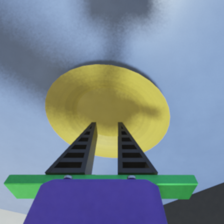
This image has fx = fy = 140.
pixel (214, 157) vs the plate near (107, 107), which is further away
pixel (214, 157)
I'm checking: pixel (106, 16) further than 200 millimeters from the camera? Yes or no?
no
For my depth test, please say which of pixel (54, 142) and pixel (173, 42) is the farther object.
pixel (54, 142)
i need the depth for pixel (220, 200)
260 millimeters
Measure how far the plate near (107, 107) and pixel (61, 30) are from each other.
91 millimeters
